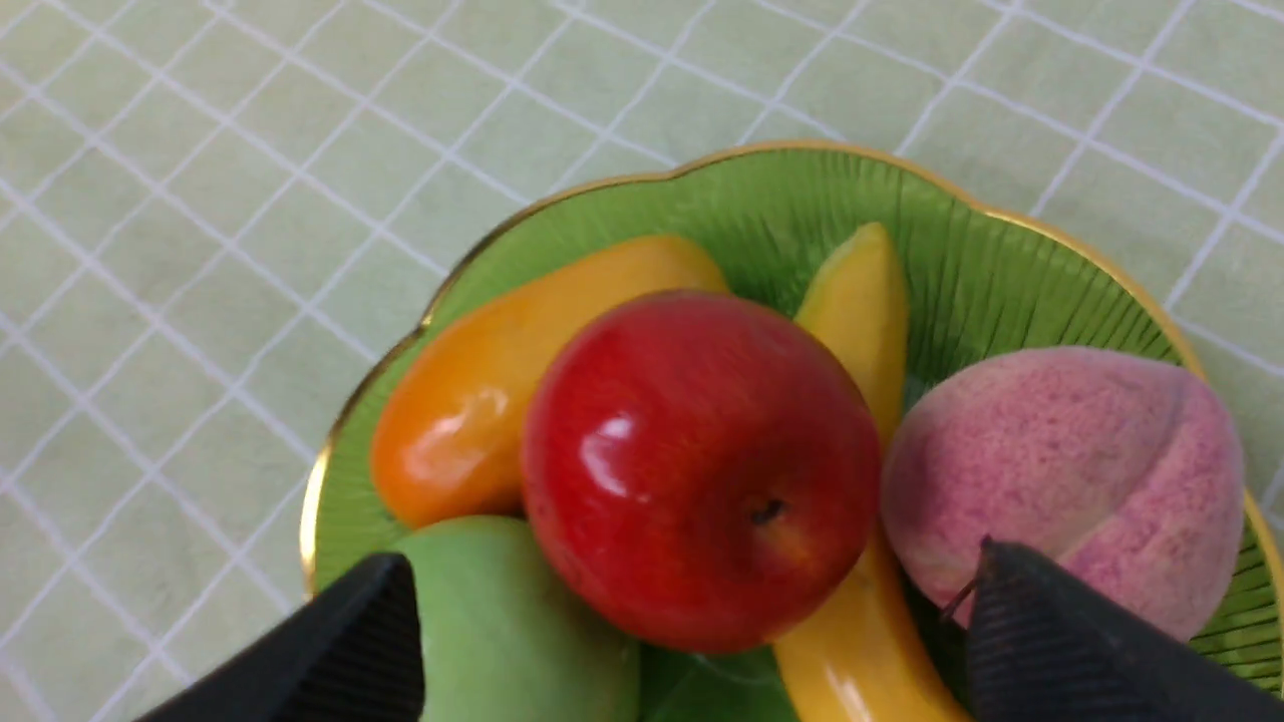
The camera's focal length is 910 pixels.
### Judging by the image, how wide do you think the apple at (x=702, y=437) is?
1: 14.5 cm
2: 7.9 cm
2

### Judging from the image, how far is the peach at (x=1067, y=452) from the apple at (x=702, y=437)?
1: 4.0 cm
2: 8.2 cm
2

